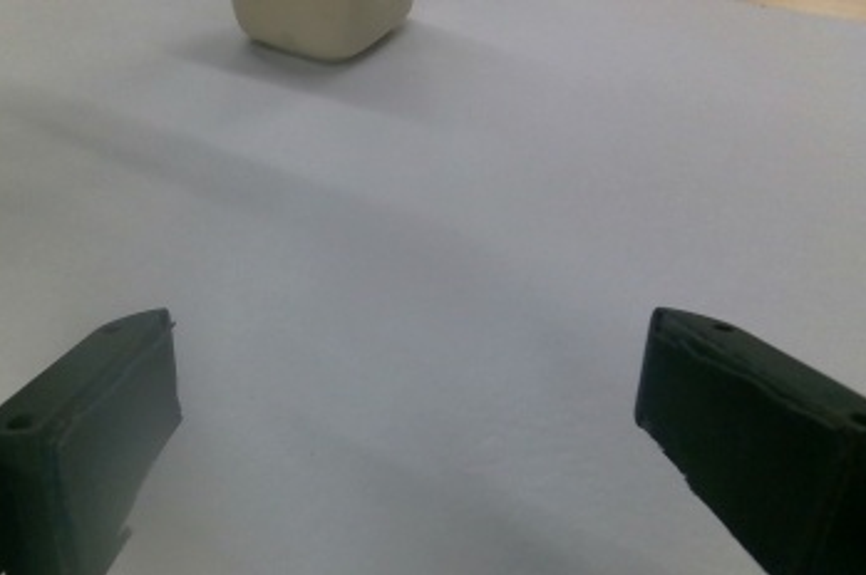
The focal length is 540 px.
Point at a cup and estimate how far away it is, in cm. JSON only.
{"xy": [321, 26], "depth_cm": 25.8}
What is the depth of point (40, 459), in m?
0.059
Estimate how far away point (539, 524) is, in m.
0.130
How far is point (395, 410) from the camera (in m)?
0.151
